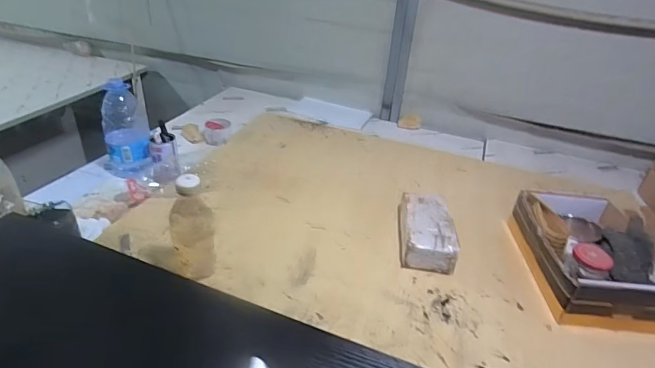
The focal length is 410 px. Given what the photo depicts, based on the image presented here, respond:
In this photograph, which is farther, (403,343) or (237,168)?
(237,168)

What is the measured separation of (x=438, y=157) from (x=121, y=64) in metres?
1.424

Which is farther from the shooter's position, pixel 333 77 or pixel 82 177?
pixel 333 77

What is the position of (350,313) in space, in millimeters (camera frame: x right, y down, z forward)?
(41, 232, 731)

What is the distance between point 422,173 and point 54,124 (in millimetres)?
1747

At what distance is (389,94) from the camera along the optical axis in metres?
1.549

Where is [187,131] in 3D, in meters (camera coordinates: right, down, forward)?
(-0.443, -0.166, 1.281)

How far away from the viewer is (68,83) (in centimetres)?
160.7

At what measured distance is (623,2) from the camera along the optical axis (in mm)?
1660

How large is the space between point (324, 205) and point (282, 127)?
47.0cm

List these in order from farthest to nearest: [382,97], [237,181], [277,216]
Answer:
[382,97] > [237,181] > [277,216]

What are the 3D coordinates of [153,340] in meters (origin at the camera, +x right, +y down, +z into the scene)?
(-0.309, 0.279, 0.722)

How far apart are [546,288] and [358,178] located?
1.800 ft

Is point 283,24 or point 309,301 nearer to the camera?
point 309,301

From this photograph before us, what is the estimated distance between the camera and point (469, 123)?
154.4 cm

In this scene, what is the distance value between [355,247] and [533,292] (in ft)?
1.222

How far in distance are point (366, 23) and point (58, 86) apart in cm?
121.4

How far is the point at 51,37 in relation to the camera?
2.022 meters

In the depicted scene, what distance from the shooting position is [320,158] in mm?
1260

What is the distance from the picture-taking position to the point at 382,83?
5.186 feet

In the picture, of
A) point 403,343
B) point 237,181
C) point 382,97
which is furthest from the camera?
point 382,97

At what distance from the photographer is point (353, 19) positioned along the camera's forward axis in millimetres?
1563

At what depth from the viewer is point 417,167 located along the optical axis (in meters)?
1.252
